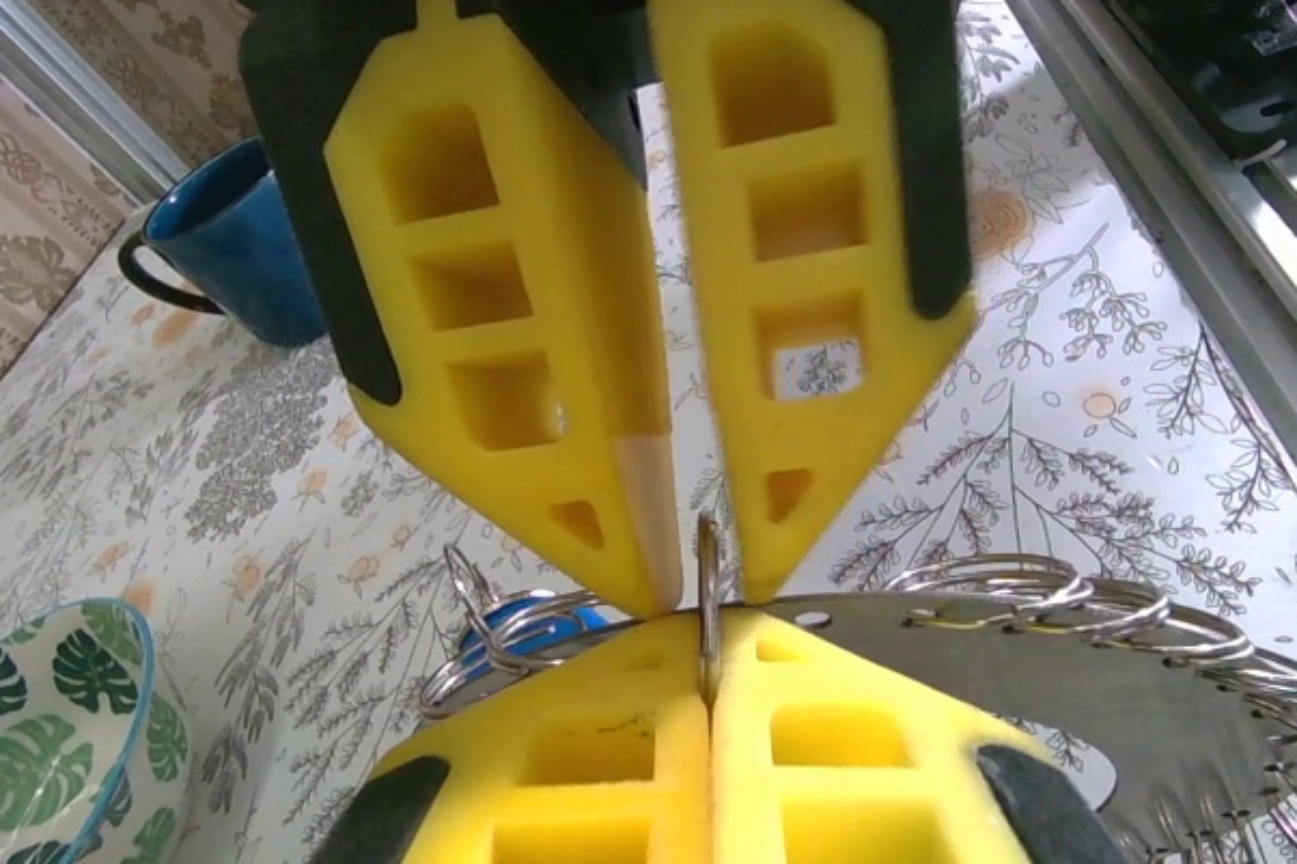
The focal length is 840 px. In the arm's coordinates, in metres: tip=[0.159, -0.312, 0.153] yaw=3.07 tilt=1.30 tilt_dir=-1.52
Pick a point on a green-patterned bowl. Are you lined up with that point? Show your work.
Green-patterned bowl: at (93, 716)
Where the gripper would land if lowered straight down: (712, 657)
Offset right in the image ≈ -0.286 m
Offset up in the image ≈ 0.085 m, ignoring height (the point only appears below the landing spot because of the viewpoint)
Image right, in the arm's axes = (cos(yaw), sin(yaw)) = (cos(3.07), sin(3.07)) = (-0.997, 0.072)
Image up, in the arm's axes = (-sin(yaw), cos(yaw)) = (-0.072, -0.997)
Move = offset right · image right + offset up · image up = -0.286 · (-0.997, 0.072) + 0.085 · (-0.072, -0.997) = (0.279, -0.105) m
New position = tip + move = (0.159, -0.312) + (0.279, -0.105) = (0.438, -0.417) m
Distance to move = √(0.279² + (-0.105)²) = 0.298 m
Lined up (within 0.02 m)? 0.298 ≥ 0.02, so no
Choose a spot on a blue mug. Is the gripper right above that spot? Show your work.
Blue mug: at (222, 229)
Where the gripper would land if lowered straight down: (712, 657)
Offset right in the image ≈ -0.265 m
Offset up in the image ≈ 0.287 m
Image right, in the arm's axes = (cos(yaw), sin(yaw)) = (cos(3.07), sin(3.07)) = (-0.997, 0.072)
Image up, in the arm's axes = (-sin(yaw), cos(yaw)) = (-0.072, -0.997)
Move = offset right · image right + offset up · image up = -0.265 · (-0.997, 0.072) + 0.287 · (-0.072, -0.997) = (0.244, -0.305) m
New position = tip + move = (0.159, -0.312) + (0.244, -0.305) = (0.403, -0.617) m
Distance to move = √(0.244² + (-0.305)²) = 0.391 m
Lined up (within 0.02 m)? 0.391 ≥ 0.02, so no
